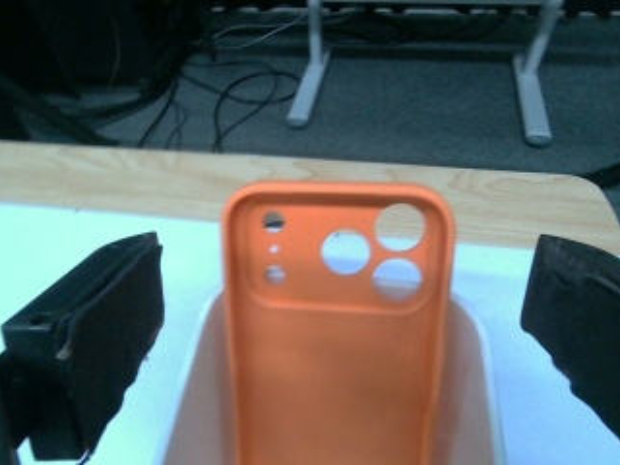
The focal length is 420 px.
Question: How far from the point at (x=473, y=190) is the point at (x=409, y=80)? (Unit: cm)
Answer: 134.0 cm

Question: Depth-wise, the point at (x=291, y=124) or the point at (x=560, y=287): which comes first?
Answer: The point at (x=560, y=287)

Question: Any orange case in view? (yes/no)
Answer: Yes

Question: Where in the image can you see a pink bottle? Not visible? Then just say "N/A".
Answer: N/A

